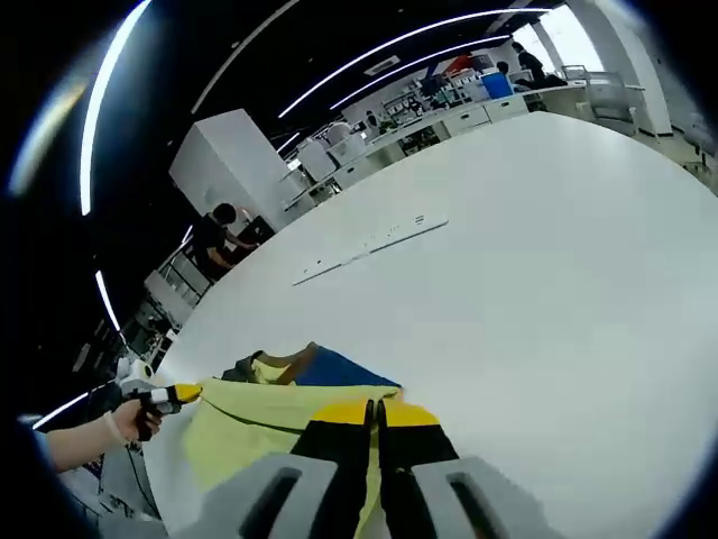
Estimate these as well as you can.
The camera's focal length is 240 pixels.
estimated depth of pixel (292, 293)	41 cm.
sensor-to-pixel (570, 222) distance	16 cm.
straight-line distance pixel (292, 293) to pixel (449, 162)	45 cm.
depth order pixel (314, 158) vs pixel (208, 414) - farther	Pixel (314, 158).
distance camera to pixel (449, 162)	48 cm.
